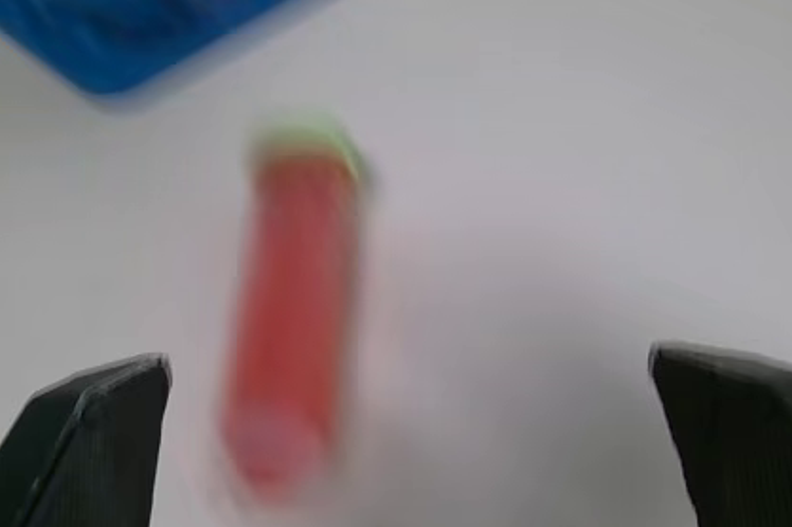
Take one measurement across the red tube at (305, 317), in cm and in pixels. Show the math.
Physical size ~ 3.2 cm
Edges: (235, 309), (350, 323)
Size in the image = sqrt((350 - 235)**2 + (323 - 309)**2) = 116 px
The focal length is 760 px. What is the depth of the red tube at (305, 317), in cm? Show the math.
Depth = focal length * physical size / size in the image = 760 * 3.2 / 116 = 21.0 cm
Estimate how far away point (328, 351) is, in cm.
19.5
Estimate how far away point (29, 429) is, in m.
0.072
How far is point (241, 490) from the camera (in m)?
0.183
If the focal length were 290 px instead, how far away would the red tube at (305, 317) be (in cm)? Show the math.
Depth = focal length * physical size / size in the image = 290 * 3.2 / 116 = 8.0 cm
